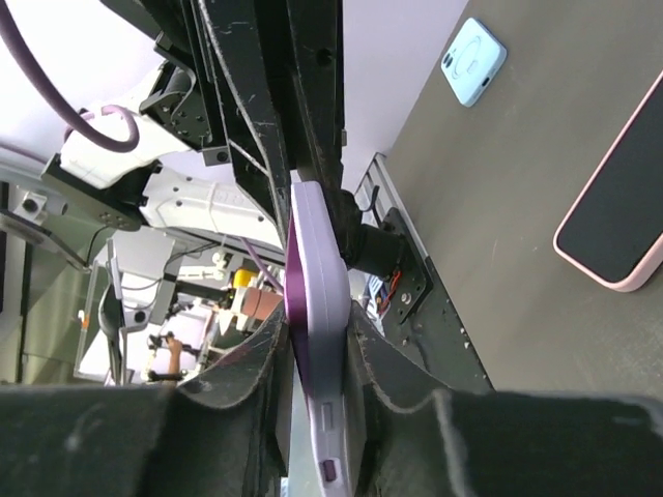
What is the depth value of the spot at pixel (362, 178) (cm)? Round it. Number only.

82

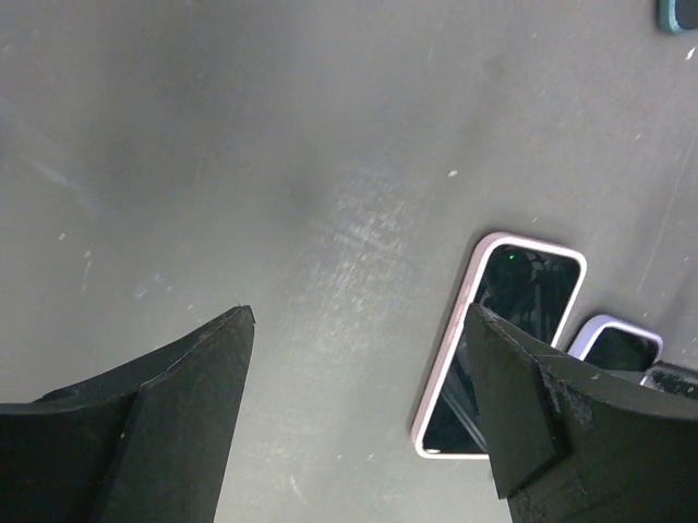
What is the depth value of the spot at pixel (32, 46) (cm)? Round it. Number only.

16

